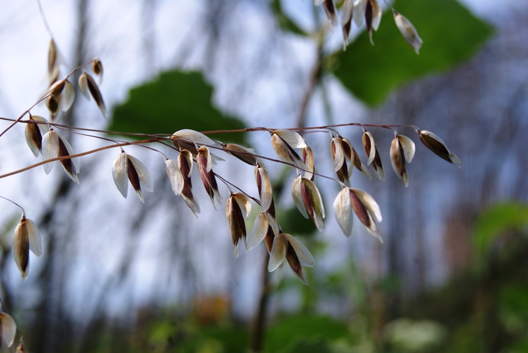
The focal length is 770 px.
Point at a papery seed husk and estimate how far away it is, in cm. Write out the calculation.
Location: (21, 247)
Opposite edges: (22, 216), (23, 279)
Span in the image = sqrt((23 - 22)^2 + (279 - 216)^2) = 63 px
Physical span: about 1.0 cm
Distance = focal length * physical span / span in the image = 770 * 1.0 / 63 = 12.2 cm
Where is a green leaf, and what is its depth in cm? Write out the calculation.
Location: (174, 107)
Opposite edges: (116, 106), (243, 123)
Span in the image = sqrt((243 - 116)^2 + (123 - 106)^2) = 128 px
Physical span: about 3.4 cm
Distance = focal length * physical span / span in the image = 770 * 3.4 / 128 = 20.5 cm
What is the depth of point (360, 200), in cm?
12.4
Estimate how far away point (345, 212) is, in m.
0.122
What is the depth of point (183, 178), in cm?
12.3
